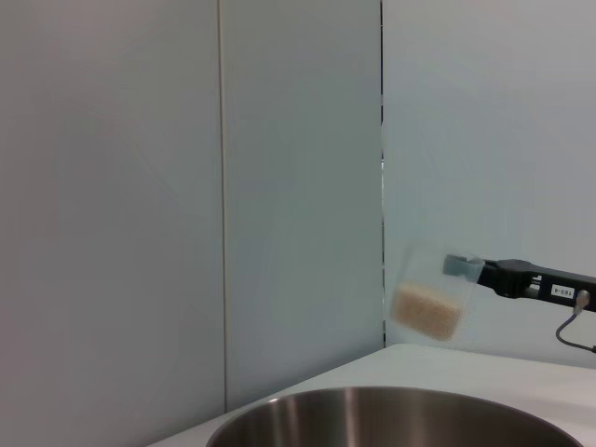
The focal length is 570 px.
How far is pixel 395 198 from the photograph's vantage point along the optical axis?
3.084 feet

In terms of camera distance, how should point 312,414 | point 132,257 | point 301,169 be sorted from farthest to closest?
1. point 301,169
2. point 132,257
3. point 312,414

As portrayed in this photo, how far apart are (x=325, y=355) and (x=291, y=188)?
252mm

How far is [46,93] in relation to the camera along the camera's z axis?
0.48 metres

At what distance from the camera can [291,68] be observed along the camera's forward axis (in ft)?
2.44

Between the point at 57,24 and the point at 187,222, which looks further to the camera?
the point at 187,222

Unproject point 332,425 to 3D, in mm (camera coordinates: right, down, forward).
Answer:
(30, 147, 420)

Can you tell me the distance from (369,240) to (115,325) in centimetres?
48.5

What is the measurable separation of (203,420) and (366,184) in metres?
0.45

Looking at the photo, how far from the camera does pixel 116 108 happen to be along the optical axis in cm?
53.2

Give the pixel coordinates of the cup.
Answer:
(430, 300)

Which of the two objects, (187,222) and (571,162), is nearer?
(187,222)

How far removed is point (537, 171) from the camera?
0.81 meters

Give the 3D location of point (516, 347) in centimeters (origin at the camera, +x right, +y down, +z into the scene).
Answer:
(33.2, 18.0, 84.6)

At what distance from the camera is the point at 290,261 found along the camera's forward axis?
750 millimetres

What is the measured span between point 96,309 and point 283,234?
0.928 ft

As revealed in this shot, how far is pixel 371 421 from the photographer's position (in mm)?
424

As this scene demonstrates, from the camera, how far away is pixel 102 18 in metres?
0.52
